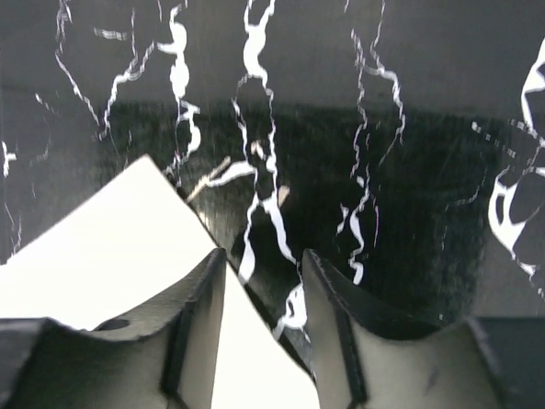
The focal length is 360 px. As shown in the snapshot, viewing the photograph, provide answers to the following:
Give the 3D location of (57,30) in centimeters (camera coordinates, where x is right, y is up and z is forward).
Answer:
(-9.7, 7.9, 16.1)

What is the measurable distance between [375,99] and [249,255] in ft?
0.27

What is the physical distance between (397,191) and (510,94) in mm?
52

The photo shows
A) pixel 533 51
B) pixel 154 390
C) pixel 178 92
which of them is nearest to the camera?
pixel 154 390

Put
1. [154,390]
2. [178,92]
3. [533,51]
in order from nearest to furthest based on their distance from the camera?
[154,390]
[533,51]
[178,92]

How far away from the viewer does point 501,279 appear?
0.454 ft

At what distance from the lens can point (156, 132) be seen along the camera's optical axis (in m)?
0.16

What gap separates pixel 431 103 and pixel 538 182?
0.05 metres

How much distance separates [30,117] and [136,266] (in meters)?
0.09

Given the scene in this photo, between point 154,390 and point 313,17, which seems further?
point 313,17

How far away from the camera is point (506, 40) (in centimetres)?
12.7

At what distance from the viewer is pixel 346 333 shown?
0.08 meters

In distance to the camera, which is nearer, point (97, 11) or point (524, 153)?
point (524, 153)

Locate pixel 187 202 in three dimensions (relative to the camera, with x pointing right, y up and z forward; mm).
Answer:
(-38, 1, 160)

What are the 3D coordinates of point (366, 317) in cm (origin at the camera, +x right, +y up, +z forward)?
(2.1, -2.5, 7.9)

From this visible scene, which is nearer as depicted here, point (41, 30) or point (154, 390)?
point (154, 390)

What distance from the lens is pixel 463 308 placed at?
0.14 meters

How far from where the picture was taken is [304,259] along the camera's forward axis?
0.15 m

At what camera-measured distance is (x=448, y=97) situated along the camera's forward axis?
13.3 centimetres

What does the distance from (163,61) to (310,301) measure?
11.6 cm

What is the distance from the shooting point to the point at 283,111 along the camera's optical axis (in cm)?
14.6

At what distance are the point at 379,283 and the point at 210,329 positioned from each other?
0.07 meters

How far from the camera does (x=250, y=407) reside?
0.17 metres
